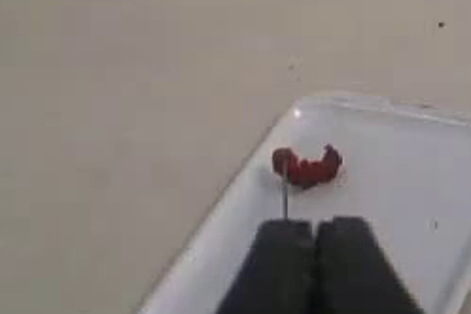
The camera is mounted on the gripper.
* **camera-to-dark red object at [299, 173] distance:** 24.3 in
